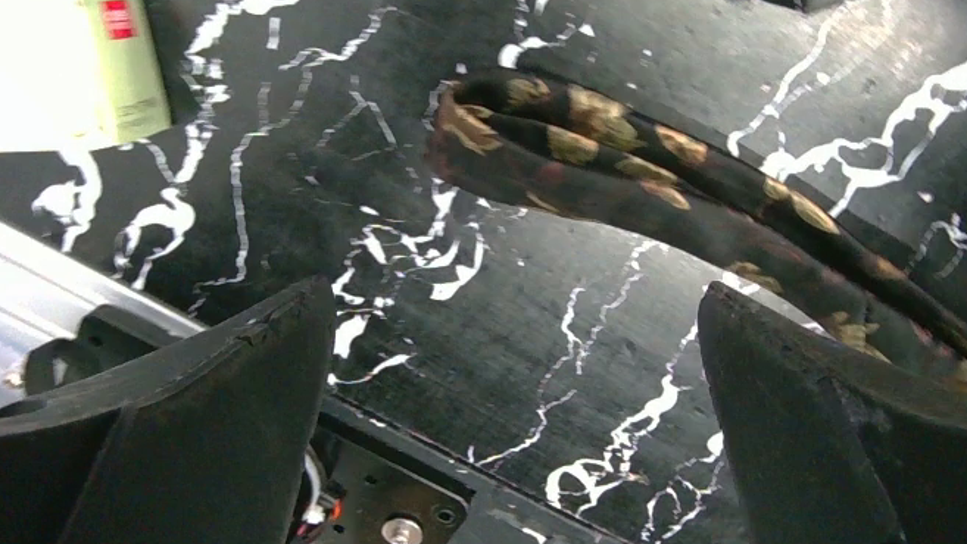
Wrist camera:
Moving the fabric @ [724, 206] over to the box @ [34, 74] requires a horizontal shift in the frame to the left.
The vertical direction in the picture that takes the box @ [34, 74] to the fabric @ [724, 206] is down.
